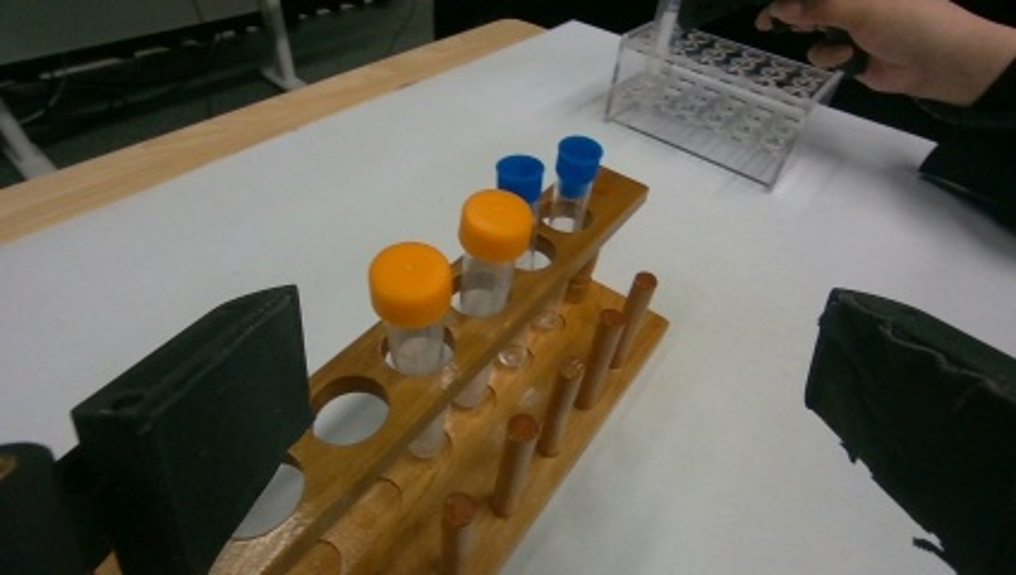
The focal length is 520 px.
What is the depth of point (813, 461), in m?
0.241
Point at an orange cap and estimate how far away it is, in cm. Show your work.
Position in the image: (410, 269)
Endpoints: (410, 243), (410, 327)
Apparent size = 327 − 243 = 84 px
Actual size ≈ 2.1 cm
Depth = focal length × actual size ÷ apparent size = 520 × 2.1 ÷ 84 = 13.0 cm
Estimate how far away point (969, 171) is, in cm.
40.8
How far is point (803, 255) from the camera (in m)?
0.351
